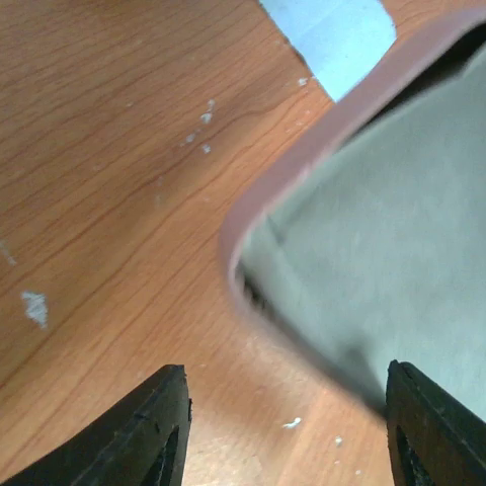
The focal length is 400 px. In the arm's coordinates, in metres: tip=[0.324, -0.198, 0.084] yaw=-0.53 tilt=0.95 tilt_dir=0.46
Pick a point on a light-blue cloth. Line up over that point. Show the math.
Light-blue cloth: pixel (340, 37)
Going straight down, the gripper lands at: (165, 382)
Offset right in the image ≈ 0.108 m
Offset up in the image ≈ 0.233 m
Image right, in the arm's axes = (cos(yaw), sin(yaw)) = (cos(-0.53), sin(-0.53)) = (0.863, -0.506)
Image up, in the arm's axes = (-sin(yaw), cos(yaw)) = (0.506, 0.863)
Move = offset right * image right + offset up * image up = 0.108 * (0.863, -0.506) + 0.233 * (0.506, 0.863) = (0.211, 0.146) m
Target = tip + move = (0.324, -0.198) + (0.211, 0.146) = (0.535, -0.052) m
Length of the move = sqrt(0.211^2 + 0.146^2) = 0.257 m
Lined up already (within 0.02 m)? 0.257 >= 0.02, so no
